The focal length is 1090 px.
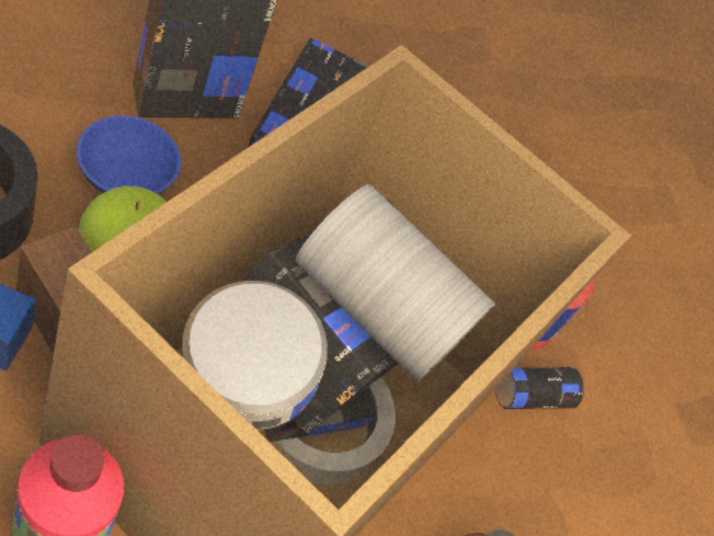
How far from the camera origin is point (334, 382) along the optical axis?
67.3 cm

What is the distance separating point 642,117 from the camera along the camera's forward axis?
1.135m

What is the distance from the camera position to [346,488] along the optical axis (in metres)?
0.792

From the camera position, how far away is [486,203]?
30.06 inches

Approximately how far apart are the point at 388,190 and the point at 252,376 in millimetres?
250

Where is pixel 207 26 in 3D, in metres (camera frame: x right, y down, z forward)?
(-0.119, -0.192, 0.859)

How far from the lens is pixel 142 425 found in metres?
0.613

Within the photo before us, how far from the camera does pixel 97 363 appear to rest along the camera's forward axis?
608 mm

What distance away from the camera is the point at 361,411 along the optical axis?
0.776 m

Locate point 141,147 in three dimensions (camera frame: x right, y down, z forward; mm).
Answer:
(-181, -101, 901)

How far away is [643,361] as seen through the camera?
95.2 cm

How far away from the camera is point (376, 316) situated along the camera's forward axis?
641mm

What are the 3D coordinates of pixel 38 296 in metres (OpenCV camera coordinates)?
(-0.227, 0.020, 0.761)
